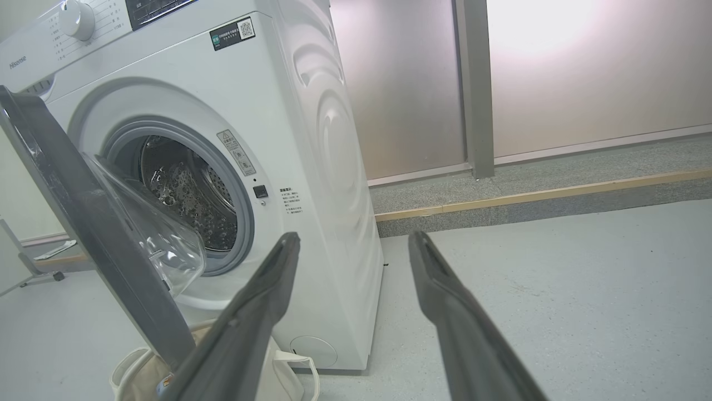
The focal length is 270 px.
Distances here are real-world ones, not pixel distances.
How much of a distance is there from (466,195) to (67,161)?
3.822 ft

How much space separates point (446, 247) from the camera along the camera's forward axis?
1022 millimetres

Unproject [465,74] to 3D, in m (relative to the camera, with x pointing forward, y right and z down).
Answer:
(1.148, 0.476, -0.522)

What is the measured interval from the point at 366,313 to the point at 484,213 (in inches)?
26.61

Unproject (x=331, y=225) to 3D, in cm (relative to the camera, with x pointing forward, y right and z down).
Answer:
(52.1, -4.2, 5.2)

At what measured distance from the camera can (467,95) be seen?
3.862 ft

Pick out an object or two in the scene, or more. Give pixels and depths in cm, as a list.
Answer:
- machine [311,140]: 48.3 cm

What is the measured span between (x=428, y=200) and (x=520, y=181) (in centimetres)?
39.3

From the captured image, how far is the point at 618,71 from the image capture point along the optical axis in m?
1.083

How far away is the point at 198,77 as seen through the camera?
41.5 centimetres

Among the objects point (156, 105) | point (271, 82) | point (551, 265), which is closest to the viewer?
point (271, 82)

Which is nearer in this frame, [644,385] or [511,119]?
[644,385]

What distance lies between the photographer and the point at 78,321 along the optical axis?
1.144 metres

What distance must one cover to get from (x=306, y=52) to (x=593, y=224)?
1096 millimetres

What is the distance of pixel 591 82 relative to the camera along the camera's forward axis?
1.117 m

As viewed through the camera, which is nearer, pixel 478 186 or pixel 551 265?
pixel 551 265

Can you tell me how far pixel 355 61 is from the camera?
1.234 metres

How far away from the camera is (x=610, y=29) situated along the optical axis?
1030mm
